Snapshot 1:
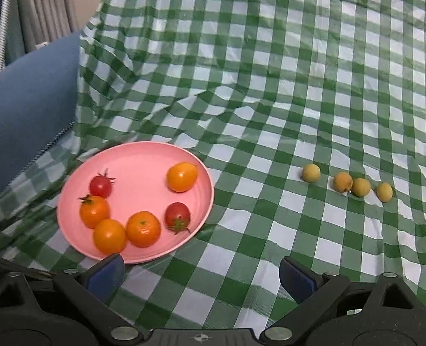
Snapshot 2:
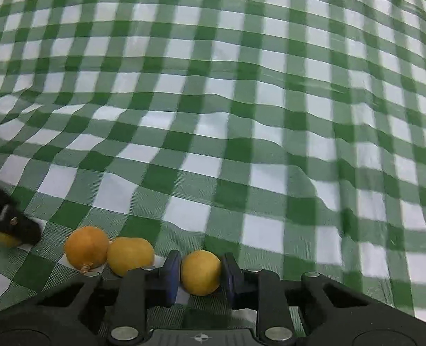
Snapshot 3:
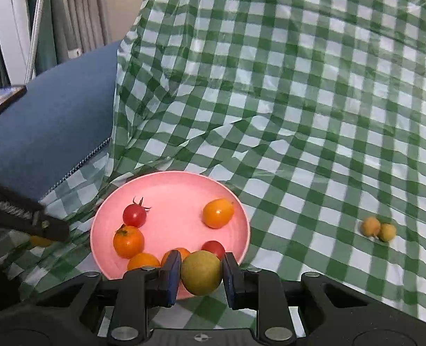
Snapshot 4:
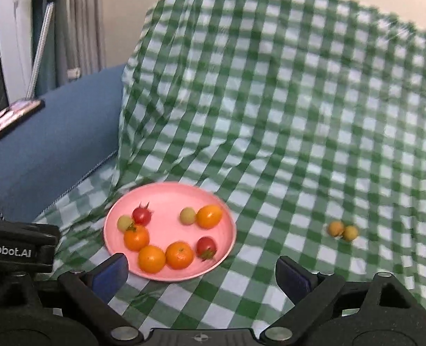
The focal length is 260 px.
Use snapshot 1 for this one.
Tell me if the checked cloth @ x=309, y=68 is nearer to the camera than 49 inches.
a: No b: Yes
b
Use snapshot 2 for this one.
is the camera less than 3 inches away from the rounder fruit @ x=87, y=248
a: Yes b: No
b
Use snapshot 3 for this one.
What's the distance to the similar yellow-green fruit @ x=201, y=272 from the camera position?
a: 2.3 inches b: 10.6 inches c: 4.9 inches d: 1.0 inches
c
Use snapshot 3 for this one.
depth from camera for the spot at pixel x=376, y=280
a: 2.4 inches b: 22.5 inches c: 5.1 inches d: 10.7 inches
d
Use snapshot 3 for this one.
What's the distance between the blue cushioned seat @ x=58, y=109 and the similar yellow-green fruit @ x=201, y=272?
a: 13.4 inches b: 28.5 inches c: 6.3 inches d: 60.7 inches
a
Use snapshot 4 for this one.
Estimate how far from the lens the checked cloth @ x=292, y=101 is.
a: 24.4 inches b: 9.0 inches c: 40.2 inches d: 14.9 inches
a
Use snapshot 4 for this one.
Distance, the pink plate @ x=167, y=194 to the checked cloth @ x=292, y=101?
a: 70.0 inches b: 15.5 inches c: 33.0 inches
b
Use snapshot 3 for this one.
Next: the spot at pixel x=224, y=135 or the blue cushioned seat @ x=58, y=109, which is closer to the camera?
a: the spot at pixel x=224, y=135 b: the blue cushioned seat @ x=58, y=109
b
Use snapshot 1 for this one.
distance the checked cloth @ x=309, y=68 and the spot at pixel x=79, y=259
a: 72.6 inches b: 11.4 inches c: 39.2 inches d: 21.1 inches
d
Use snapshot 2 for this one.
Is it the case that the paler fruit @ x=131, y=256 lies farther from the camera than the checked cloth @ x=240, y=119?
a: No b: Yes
a
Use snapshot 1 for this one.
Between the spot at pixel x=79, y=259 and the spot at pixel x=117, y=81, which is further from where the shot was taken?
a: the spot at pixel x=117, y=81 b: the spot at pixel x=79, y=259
a
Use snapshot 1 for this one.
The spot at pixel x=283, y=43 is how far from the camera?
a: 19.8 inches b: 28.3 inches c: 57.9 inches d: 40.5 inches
a
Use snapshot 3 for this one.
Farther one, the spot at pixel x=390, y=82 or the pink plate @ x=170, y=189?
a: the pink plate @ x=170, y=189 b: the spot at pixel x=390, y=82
b
